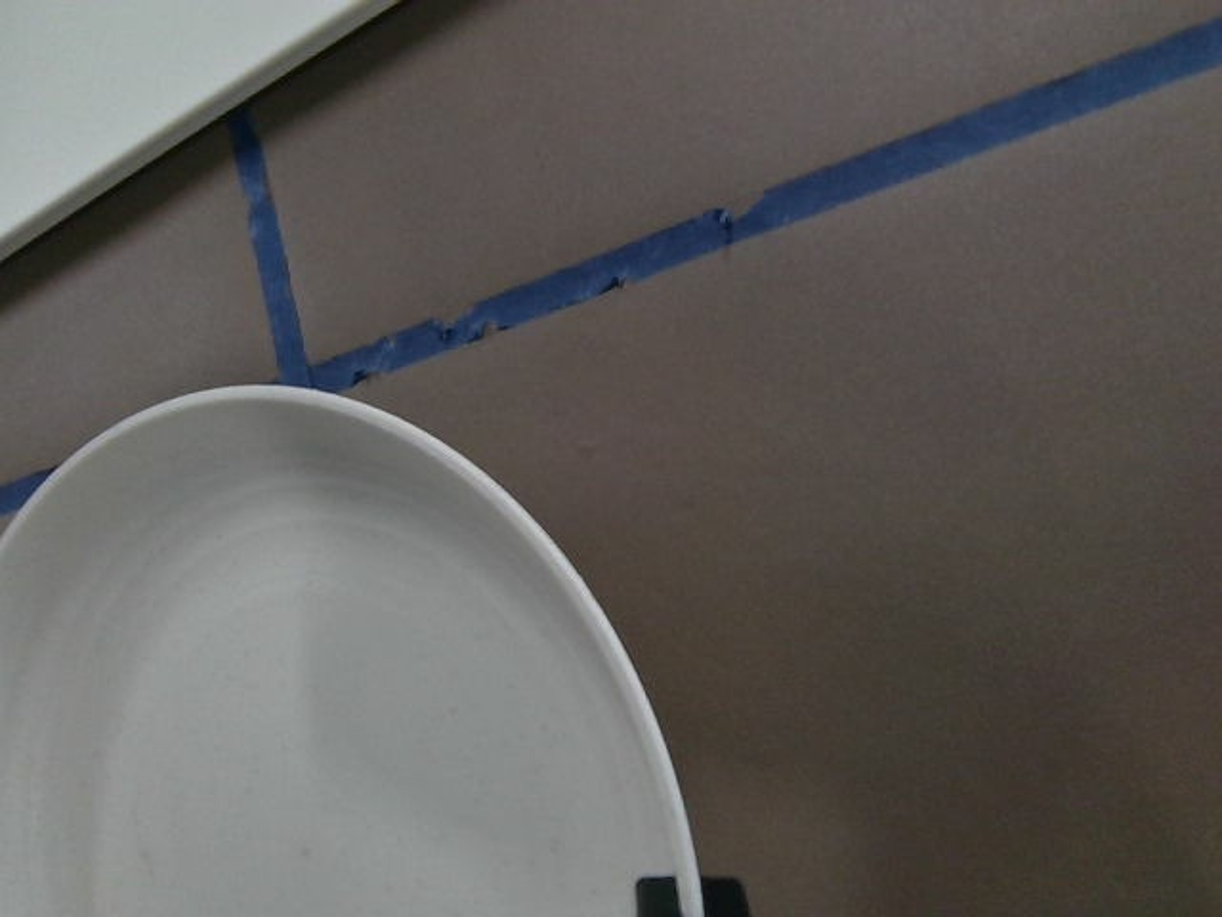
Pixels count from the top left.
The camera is 20.2 centimetres above the table.
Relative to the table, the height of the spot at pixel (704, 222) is 0.0 centimetres.
